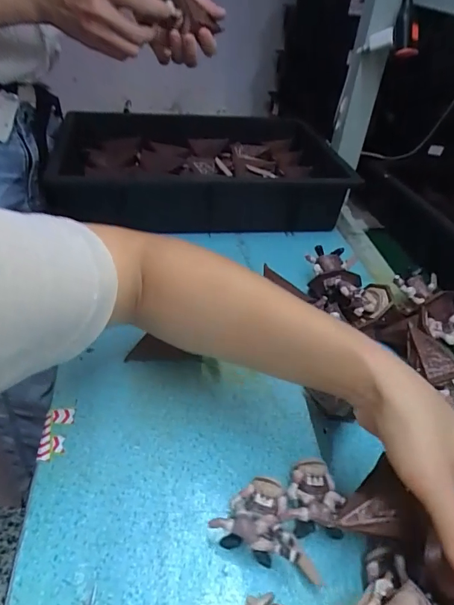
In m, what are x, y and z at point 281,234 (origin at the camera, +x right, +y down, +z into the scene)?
(0.086, -0.107, 0.693)

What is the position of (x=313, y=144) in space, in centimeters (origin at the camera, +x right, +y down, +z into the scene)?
(16.1, -29.4, 81.5)

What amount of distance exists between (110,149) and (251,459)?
60.5 cm

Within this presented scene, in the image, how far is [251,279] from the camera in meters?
0.329

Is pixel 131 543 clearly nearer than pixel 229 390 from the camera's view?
Yes

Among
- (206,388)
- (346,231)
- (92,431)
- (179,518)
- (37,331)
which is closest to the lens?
(37,331)

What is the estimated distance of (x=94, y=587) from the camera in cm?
29.6

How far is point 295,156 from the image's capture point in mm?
820

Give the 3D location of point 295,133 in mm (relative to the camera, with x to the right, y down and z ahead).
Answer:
(133, -328, 850)

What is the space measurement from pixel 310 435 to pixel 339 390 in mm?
117

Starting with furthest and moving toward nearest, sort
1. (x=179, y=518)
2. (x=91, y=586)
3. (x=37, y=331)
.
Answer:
1. (x=179, y=518)
2. (x=91, y=586)
3. (x=37, y=331)

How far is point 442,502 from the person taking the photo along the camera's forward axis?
24.0 cm

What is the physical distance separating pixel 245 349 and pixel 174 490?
0.424ft

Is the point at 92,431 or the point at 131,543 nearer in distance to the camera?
the point at 131,543

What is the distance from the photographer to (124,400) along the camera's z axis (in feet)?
1.368

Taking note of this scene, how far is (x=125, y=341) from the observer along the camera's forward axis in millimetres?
468

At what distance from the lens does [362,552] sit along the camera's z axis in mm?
328

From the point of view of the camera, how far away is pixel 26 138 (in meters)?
0.645

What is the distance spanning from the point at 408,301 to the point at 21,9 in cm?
55.2

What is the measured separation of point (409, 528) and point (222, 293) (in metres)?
0.200

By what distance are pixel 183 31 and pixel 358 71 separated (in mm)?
336

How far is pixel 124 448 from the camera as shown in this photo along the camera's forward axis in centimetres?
37.8

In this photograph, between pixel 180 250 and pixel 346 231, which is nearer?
pixel 180 250
